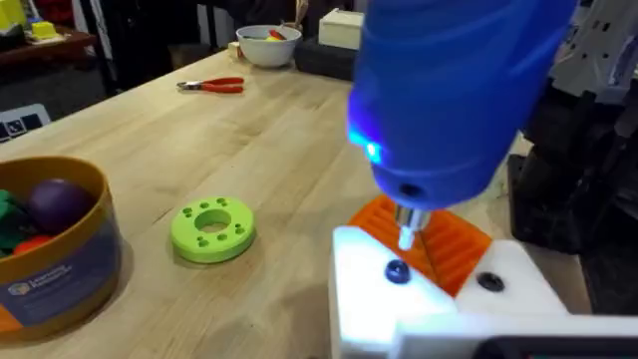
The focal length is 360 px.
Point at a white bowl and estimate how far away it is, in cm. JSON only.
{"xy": [268, 45], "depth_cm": 80.7}
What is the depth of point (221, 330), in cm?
30.6
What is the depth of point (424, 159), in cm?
8.6
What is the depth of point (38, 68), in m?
3.292
